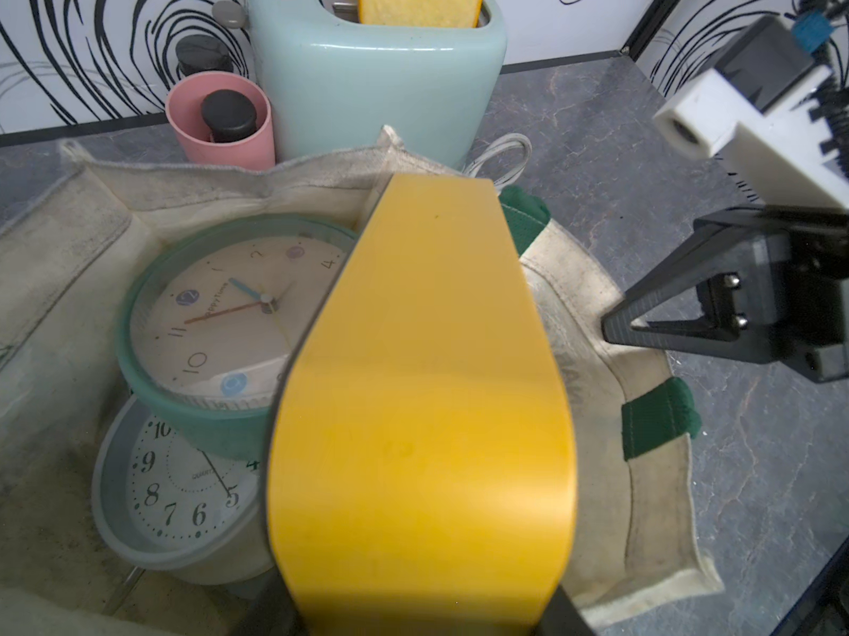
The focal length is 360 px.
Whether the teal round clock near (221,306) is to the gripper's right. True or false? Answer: false
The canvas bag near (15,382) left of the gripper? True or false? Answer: true
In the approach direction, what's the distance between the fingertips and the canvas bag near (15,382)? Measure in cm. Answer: 4.3 cm
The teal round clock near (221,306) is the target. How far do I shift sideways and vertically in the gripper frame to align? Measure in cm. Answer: left: 8.5 cm, up: 2.3 cm
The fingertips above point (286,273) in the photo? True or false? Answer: false
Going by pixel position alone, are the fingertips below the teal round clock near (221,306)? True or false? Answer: true
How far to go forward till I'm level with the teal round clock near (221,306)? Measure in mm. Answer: 81 mm
